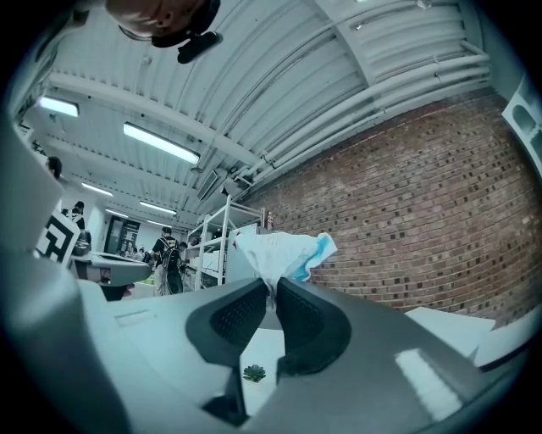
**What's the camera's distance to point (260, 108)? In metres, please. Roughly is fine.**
~1.25 metres

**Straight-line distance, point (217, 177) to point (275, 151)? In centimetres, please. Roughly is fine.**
~116 centimetres

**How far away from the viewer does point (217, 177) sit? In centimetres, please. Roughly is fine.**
~205 centimetres

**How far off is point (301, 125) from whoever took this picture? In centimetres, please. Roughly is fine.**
~145 centimetres

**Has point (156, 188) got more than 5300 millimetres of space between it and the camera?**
nope

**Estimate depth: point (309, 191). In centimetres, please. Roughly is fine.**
~145 centimetres

